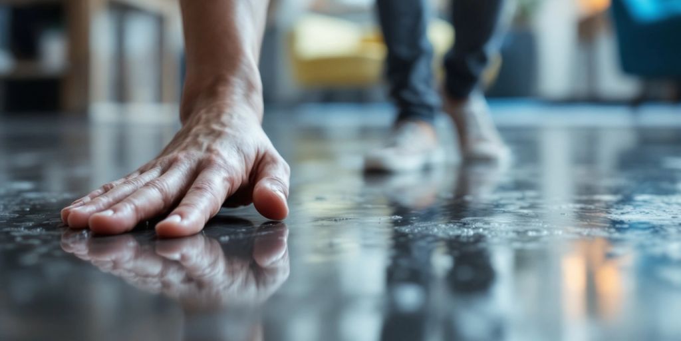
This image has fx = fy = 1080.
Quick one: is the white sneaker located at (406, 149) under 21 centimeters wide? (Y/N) Y
